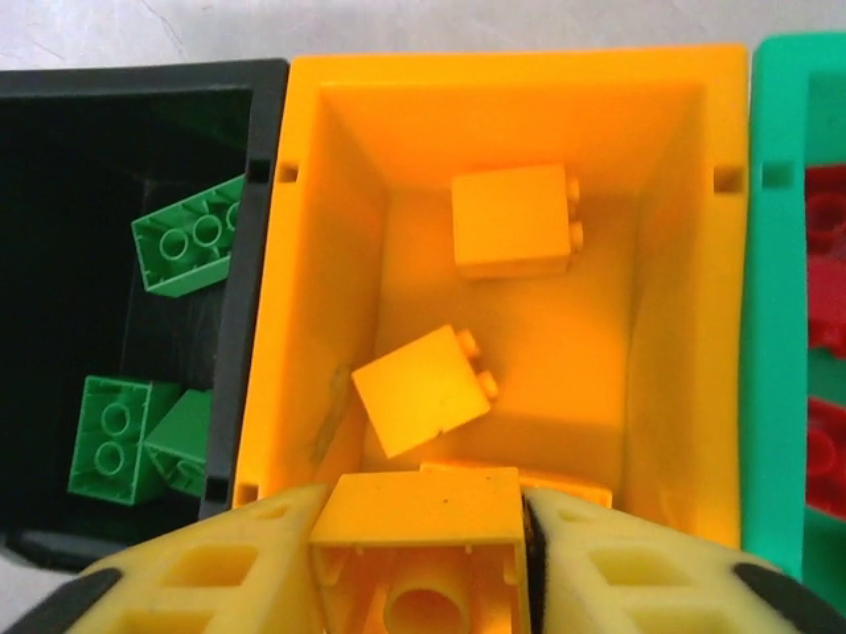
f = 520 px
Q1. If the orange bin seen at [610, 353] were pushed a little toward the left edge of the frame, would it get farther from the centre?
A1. no

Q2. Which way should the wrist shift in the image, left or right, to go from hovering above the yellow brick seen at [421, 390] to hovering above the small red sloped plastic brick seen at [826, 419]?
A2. right

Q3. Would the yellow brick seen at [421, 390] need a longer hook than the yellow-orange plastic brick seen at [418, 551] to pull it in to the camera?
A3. yes

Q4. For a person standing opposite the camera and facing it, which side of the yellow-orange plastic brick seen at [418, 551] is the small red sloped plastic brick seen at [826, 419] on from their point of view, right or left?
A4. left

